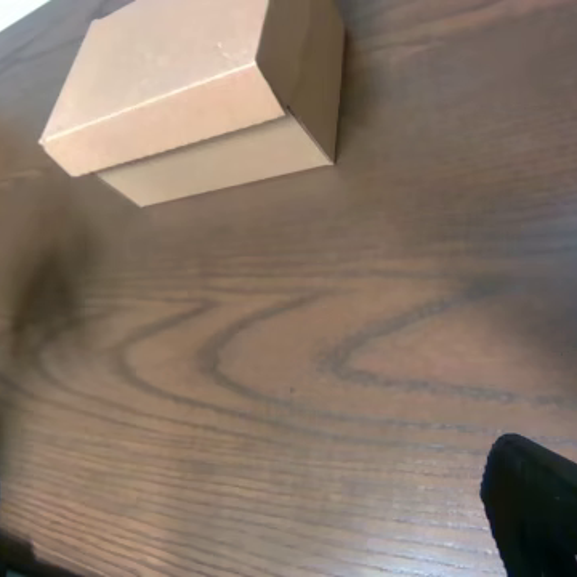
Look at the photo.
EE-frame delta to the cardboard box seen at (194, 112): 3 cm to the left, 3 cm up, 27 cm forward
